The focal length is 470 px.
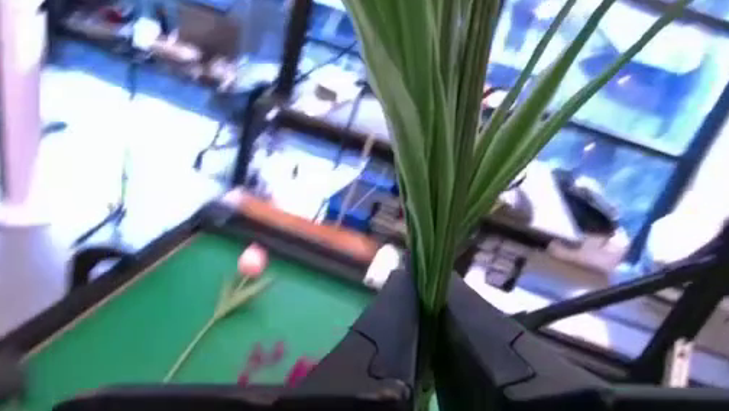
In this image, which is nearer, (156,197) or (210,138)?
(156,197)

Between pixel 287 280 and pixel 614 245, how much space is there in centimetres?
322.5

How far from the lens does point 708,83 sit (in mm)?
2839

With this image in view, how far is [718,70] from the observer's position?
2793mm

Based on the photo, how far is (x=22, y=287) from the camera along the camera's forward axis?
1.77 metres

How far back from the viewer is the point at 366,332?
0.243ft

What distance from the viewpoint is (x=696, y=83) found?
2868mm

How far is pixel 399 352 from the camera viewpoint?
0.07 meters

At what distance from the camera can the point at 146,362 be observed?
0.50 meters

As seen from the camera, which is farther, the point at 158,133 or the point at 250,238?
the point at 158,133

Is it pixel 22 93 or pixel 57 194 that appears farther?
pixel 57 194

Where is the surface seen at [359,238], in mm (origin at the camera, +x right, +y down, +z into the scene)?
(-9, 62, 890)

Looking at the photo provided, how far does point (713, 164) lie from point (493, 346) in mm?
3601

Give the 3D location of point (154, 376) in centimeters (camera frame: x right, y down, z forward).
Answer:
(-21.8, 17.8, 48.7)

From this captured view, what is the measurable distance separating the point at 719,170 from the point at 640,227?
62.6 centimetres

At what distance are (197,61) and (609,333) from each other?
210.4 centimetres

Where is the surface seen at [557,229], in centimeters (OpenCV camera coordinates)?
(43.1, 5.4, 103.1)

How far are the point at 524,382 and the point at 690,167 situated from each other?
3695 mm

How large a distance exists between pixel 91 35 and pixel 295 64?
60.98 inches

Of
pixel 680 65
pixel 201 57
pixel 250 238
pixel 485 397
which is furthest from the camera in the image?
pixel 680 65

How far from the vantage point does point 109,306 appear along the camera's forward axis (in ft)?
1.84

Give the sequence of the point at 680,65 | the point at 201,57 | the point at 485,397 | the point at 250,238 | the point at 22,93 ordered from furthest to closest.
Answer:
the point at 680,65
the point at 201,57
the point at 22,93
the point at 250,238
the point at 485,397

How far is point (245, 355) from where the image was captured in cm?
55.1
